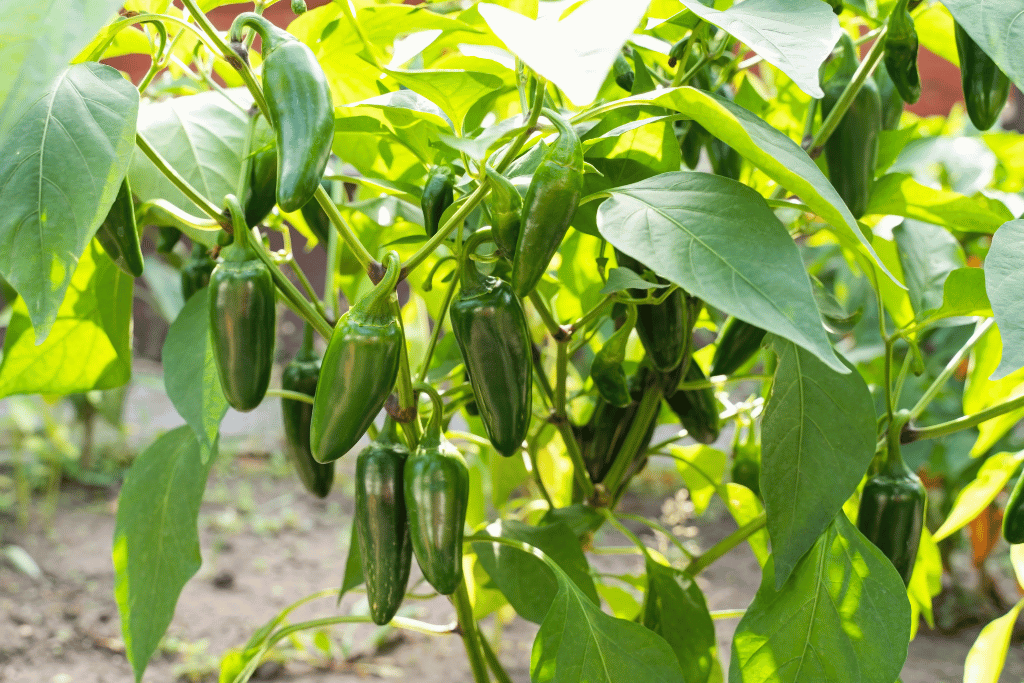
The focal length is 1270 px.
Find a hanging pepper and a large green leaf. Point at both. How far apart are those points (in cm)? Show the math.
Hanging pepper: at (495, 350), depth ≈ 42.0 cm
Large green leaf: at (810, 450), depth ≈ 45.7 cm
Gap in the image plane ≈ 11.9 cm
Depth gap = 45.7 - 42.0 = 3.7 cm
Total distance = sqrt(gap in the image plane^2 + depth gap^2) = sqrt(11.9^2 + 3.7^2) = 12.5 cm
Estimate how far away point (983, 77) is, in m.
0.478
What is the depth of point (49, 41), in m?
0.335
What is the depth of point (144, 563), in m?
0.511
